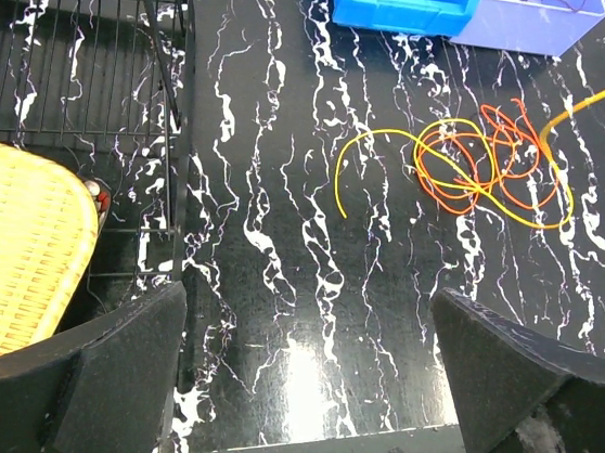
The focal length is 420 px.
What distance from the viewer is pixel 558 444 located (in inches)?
2.88

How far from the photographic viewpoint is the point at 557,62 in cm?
54.9

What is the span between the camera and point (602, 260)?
0.46 meters

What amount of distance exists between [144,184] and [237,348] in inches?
6.60

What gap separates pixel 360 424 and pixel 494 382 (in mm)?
290

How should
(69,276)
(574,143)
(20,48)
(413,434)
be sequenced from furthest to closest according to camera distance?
1. (574,143)
2. (20,48)
3. (413,434)
4. (69,276)

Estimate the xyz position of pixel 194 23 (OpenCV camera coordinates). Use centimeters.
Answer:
(-10.8, -20.4, 43.4)

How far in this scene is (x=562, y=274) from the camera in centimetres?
44.6

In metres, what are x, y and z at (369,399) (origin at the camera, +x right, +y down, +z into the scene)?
(0.059, 0.153, 0.364)

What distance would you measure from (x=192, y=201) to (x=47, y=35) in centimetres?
21.3

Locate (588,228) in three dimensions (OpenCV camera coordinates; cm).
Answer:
(33.0, 0.2, 47.3)

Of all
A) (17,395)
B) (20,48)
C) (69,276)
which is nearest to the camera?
(17,395)

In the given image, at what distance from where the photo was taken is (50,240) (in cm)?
30.3

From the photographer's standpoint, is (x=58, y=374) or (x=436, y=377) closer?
(x=58, y=374)

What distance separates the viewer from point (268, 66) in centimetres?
45.3

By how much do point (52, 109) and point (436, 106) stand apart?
0.39 metres

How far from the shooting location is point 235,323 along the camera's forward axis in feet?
1.19

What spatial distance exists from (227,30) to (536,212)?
0.39 m

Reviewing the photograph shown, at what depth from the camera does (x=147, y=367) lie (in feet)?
0.36

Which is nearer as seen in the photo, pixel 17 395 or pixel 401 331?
pixel 17 395

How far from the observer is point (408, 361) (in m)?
0.38

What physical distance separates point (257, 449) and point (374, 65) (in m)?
0.41

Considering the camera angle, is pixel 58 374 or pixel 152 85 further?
pixel 152 85
